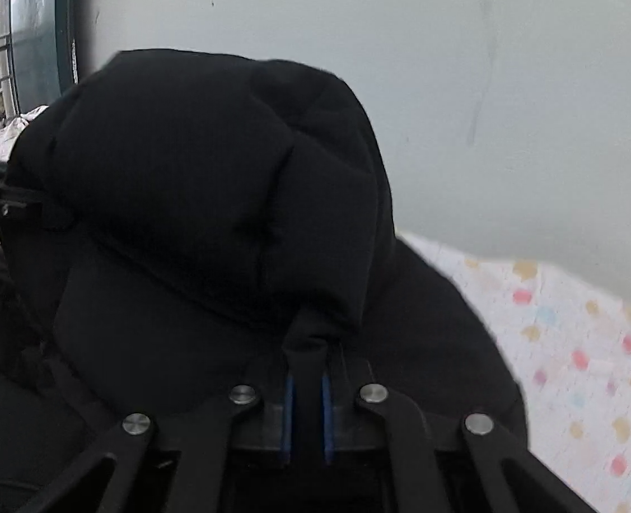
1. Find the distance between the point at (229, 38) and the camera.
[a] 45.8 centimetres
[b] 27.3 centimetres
[a]
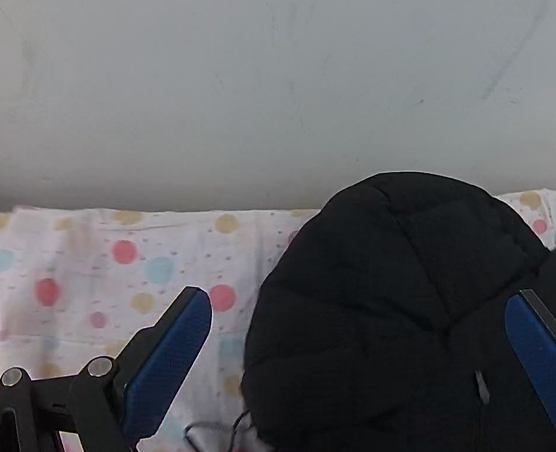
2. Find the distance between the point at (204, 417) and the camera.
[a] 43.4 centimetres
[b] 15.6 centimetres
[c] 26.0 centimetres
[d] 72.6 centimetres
[c]
